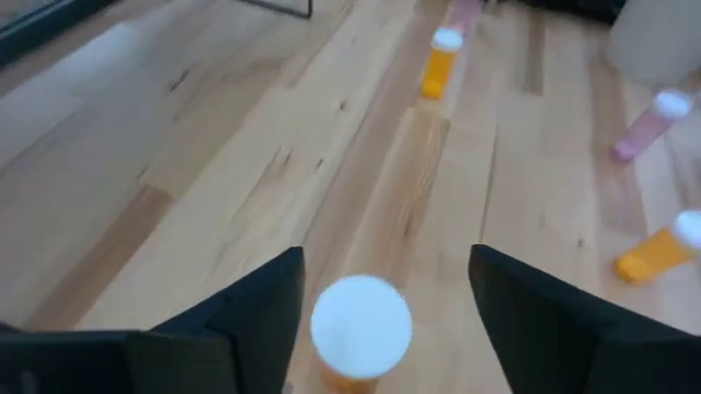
Question: To separate the large orange bottle @ (670, 247) from the white cap @ (362, 315) by inserting the gripper between them, on which side of the large orange bottle @ (670, 247) does it enter in the image, right or left?
Answer: left

Question: Scanning the image like a line of English text, which would you come to first, the large orange bottle @ (670, 247) or the white cap @ (362, 315)?
Answer: the white cap

